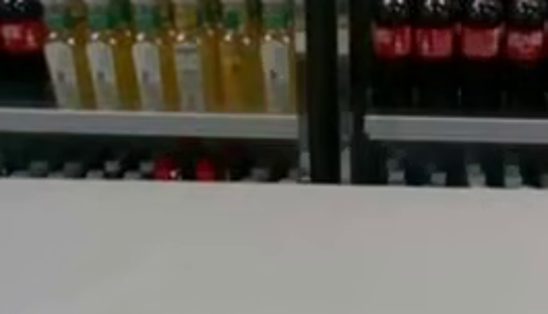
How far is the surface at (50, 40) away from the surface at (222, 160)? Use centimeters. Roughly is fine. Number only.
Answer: 34
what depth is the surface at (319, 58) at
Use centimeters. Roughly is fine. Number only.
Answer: 104
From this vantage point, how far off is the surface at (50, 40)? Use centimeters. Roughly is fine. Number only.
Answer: 123
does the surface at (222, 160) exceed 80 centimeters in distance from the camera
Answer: Yes.
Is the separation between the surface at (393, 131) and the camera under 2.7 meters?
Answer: Yes.
